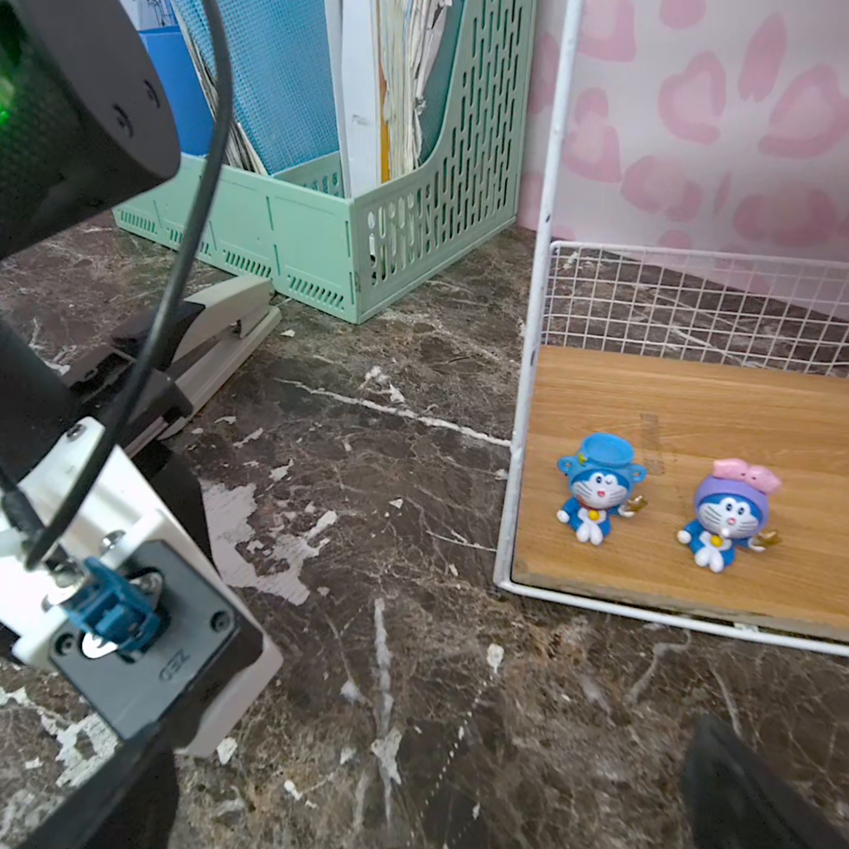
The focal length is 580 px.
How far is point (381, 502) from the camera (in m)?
0.31
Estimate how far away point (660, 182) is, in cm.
53.9
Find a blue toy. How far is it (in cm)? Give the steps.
Pixel: (605, 475)
Endpoints: (559, 520), (634, 454)
Span in the image = sqrt((634 - 559)^2 + (520 - 454)^2) = 100 px
Real span ≈ 4.8 cm
Depth = focal length * real span / span in the image = 580 * 4.8 / 100 = 27.8 cm
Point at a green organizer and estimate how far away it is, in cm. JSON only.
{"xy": [340, 252], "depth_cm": 42.1}
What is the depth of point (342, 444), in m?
0.35
